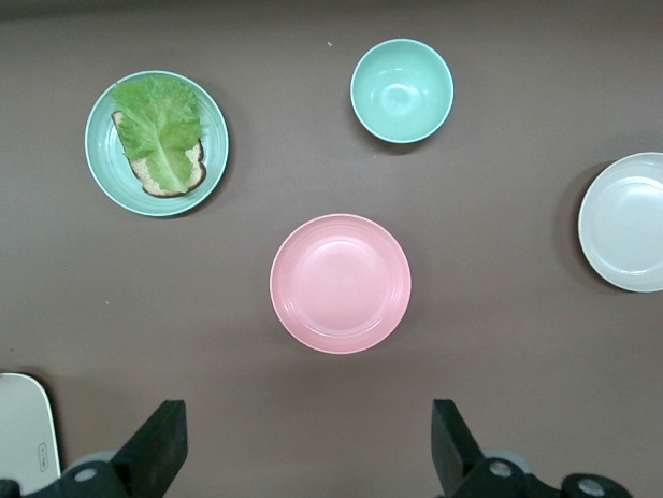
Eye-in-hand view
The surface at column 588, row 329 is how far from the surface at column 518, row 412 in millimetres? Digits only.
159
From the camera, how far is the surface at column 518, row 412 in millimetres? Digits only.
606
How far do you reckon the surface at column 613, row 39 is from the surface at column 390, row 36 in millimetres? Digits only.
315
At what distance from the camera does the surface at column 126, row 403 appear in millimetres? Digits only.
618
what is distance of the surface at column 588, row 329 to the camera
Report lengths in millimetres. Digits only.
600
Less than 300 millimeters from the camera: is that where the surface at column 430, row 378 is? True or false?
False.
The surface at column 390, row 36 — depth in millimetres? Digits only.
588
